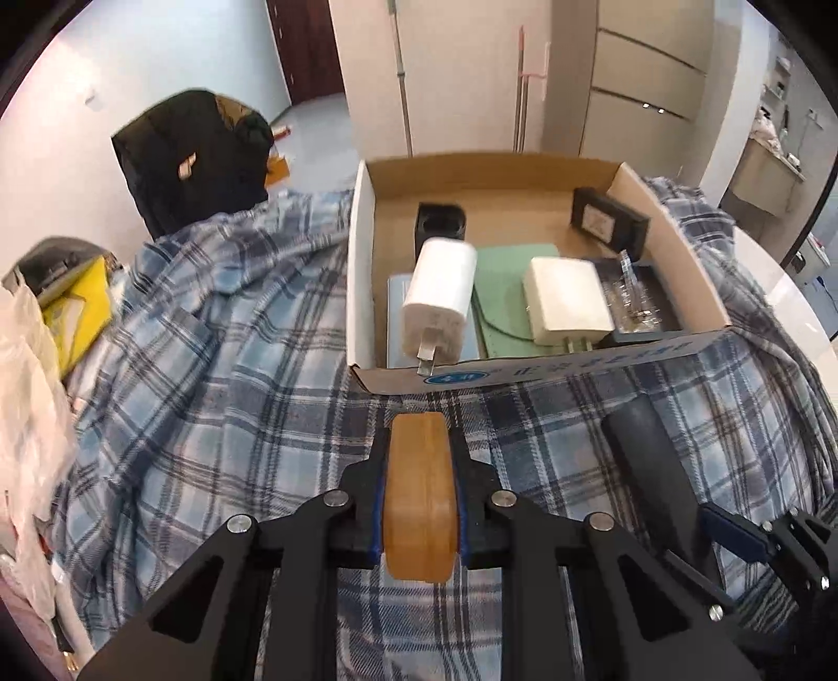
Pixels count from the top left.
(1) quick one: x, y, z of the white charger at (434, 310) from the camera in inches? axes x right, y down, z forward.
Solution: [0.2, -0.7, 4.9]
